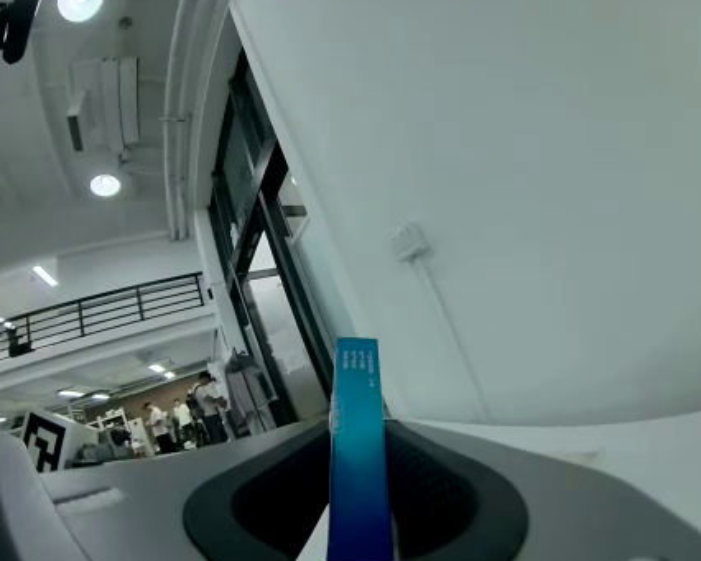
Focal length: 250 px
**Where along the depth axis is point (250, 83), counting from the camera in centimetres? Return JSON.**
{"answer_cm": 257}

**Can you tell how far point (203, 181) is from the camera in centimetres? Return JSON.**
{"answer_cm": 398}

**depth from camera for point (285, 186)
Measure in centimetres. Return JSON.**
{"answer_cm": 214}

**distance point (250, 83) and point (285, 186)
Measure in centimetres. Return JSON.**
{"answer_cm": 184}

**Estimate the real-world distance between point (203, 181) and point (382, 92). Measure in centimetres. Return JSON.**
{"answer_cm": 450}

